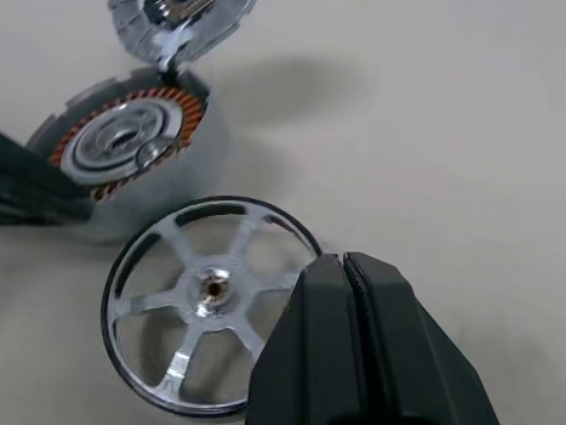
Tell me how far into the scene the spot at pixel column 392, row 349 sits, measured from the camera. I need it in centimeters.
6.4 centimeters
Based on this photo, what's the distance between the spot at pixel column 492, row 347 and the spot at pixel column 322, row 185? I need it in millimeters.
85 millimeters
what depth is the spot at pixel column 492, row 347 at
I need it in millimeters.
135 millimeters
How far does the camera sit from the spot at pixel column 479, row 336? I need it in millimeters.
138 millimeters
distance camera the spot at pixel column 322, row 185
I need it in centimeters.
18.8 centimeters
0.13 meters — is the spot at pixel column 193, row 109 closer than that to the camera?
No
